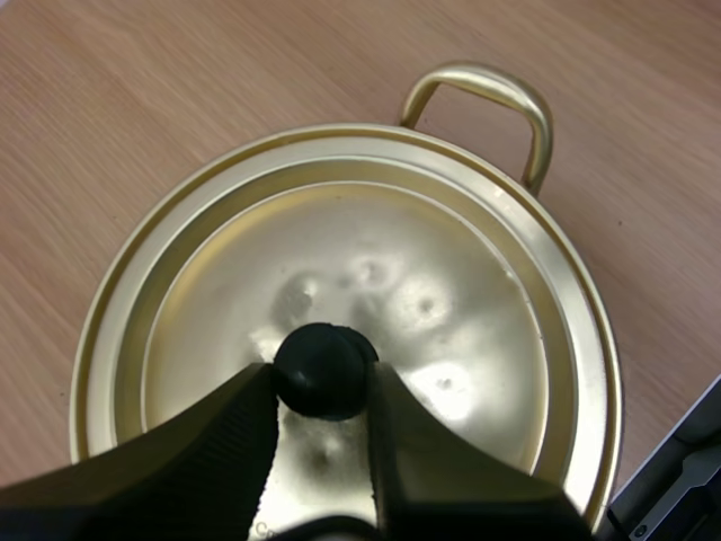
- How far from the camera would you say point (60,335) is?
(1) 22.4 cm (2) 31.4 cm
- 1
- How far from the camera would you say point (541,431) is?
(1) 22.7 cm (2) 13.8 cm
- 2
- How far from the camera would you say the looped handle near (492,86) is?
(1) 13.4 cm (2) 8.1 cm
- 1
